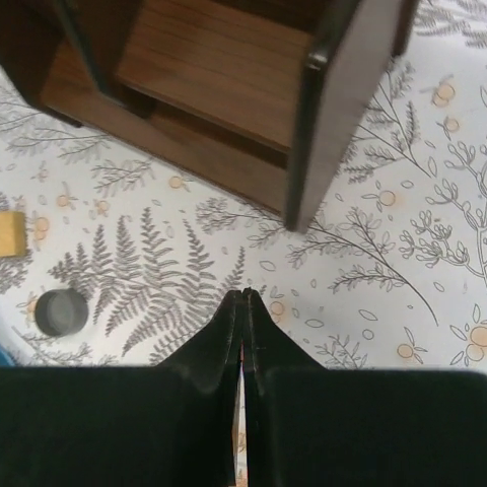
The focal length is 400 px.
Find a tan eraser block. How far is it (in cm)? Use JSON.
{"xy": [6, 225], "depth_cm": 28.2}
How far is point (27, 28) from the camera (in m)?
0.215
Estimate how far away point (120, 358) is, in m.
0.272
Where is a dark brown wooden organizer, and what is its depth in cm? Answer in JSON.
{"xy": [245, 91], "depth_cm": 16.7}
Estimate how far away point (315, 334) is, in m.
0.242
